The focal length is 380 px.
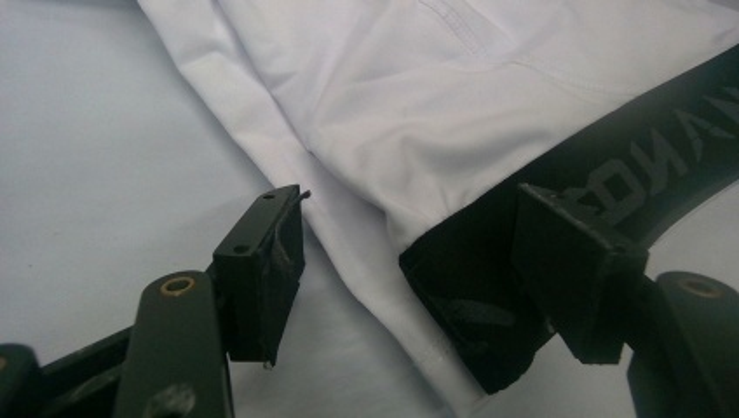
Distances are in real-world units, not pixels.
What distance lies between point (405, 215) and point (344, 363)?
0.042m

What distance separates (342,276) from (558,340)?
6.3cm

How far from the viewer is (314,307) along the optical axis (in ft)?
0.328

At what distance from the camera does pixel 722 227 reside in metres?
0.126

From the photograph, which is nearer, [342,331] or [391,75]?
[342,331]

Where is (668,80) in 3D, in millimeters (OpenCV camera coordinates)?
(99, -42, 124)

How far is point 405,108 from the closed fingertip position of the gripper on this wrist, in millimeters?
32

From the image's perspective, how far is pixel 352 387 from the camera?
0.096m

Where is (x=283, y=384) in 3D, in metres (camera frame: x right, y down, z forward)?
(-0.022, 0.044, 0.094)

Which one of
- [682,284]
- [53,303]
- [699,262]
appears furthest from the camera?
[699,262]

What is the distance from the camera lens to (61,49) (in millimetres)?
129

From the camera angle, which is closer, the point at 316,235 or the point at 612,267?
the point at 612,267

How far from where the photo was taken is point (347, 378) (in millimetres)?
96

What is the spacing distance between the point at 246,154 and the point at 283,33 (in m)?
0.046

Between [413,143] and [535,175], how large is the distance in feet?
0.107

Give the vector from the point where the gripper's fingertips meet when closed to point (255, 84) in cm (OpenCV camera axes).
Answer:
(-4.7, -4.2, 1.0)

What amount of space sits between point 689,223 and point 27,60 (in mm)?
228

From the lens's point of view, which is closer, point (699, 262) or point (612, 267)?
point (612, 267)

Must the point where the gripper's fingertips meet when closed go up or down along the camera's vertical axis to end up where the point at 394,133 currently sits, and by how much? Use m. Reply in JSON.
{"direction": "up", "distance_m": 0.023}

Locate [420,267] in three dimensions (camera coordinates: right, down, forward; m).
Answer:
(0.011, 0.013, 0.082)

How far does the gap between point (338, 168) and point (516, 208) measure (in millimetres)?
45

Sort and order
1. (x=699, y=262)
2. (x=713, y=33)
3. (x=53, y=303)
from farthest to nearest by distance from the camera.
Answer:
(x=713, y=33), (x=699, y=262), (x=53, y=303)

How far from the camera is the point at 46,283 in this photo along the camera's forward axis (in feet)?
0.321

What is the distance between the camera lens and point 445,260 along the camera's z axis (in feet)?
0.271

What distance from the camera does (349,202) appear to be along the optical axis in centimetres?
10.1

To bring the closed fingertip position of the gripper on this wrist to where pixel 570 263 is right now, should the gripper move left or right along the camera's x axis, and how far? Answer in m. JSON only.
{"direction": "right", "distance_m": 0.029}

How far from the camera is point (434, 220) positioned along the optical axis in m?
0.089
